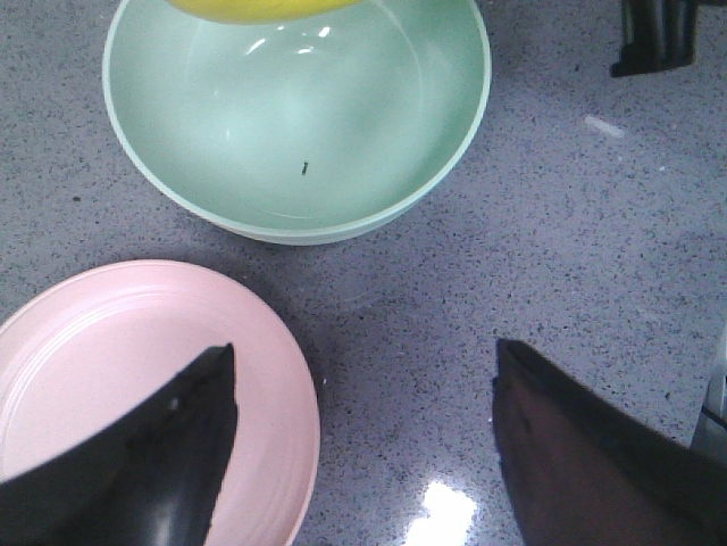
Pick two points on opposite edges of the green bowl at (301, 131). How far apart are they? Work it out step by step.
Real span ~ 17.8 cm
Edge pixels: (111, 122), (479, 122)
Span in the image = 479 - 111 = 368 px
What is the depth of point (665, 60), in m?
0.189
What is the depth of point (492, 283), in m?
0.351
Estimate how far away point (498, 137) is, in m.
0.384
